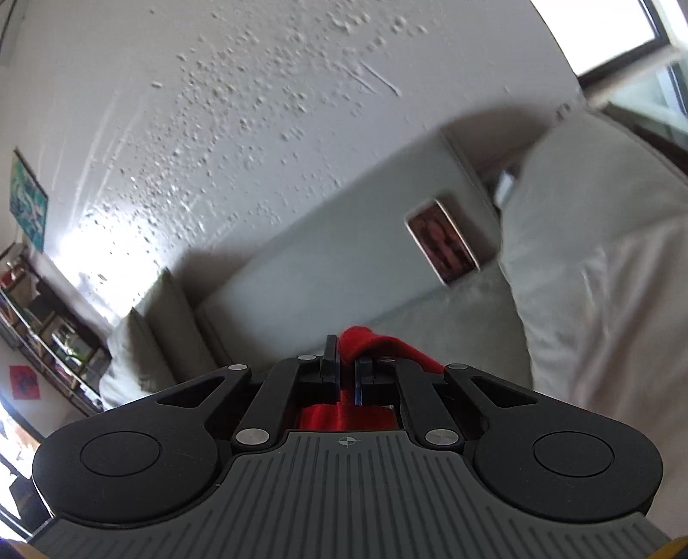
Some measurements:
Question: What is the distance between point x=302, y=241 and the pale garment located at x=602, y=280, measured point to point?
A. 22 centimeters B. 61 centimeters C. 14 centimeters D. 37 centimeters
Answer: B. 61 centimeters

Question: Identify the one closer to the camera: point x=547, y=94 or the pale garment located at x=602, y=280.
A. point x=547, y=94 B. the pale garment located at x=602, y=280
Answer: B. the pale garment located at x=602, y=280

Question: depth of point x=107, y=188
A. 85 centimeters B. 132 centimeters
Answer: A. 85 centimeters

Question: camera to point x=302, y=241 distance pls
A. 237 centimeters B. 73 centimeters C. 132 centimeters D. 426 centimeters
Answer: B. 73 centimeters

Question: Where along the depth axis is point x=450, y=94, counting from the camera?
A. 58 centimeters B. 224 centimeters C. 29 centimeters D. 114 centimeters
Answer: A. 58 centimeters

